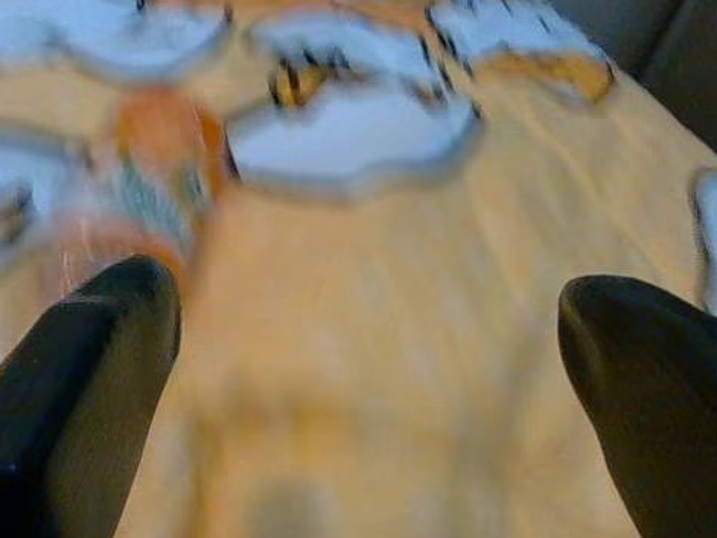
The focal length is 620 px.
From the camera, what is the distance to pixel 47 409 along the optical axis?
0.062 metres

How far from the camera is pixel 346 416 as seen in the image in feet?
0.684

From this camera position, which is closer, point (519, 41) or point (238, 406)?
point (238, 406)

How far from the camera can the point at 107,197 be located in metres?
0.256

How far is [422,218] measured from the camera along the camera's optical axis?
285mm

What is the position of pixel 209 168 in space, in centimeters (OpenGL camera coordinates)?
(-6.9, 4.7, -27.9)

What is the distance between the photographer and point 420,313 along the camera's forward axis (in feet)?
0.806

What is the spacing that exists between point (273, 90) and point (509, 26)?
0.929 feet

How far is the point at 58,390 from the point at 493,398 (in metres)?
0.190

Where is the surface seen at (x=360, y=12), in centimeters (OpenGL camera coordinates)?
(0.1, 19.9, -46.6)

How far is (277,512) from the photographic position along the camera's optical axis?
0.608ft

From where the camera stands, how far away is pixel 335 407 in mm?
210

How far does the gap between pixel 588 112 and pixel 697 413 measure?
391 millimetres

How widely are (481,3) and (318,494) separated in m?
0.502

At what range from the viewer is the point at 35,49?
343mm

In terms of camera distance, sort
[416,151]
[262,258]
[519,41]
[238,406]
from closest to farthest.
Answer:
[238,406], [262,258], [416,151], [519,41]

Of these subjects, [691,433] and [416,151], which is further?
[416,151]
